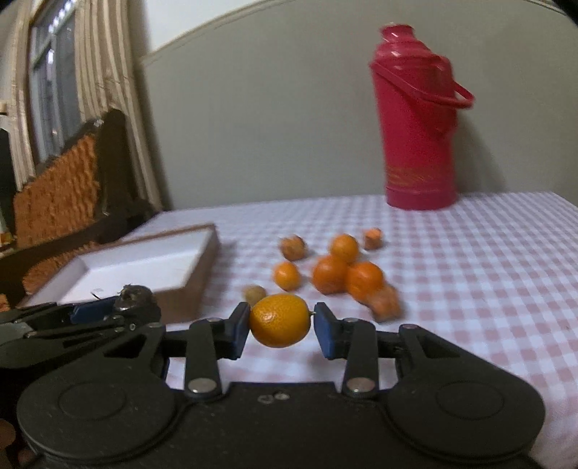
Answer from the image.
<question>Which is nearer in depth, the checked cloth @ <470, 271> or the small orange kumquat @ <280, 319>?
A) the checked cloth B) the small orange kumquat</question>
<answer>B</answer>
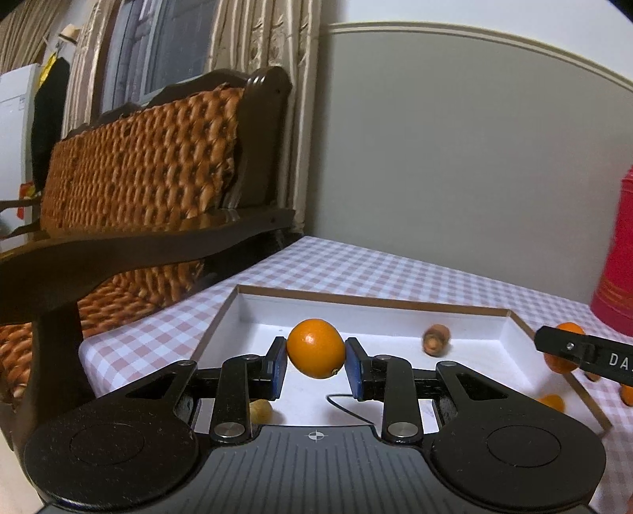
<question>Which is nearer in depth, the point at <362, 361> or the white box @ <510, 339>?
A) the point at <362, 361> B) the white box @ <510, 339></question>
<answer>A</answer>
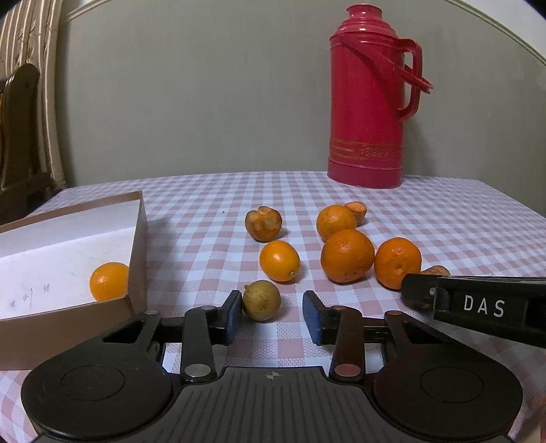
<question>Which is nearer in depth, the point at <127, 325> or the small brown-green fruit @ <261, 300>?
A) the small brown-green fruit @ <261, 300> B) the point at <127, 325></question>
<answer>B</answer>
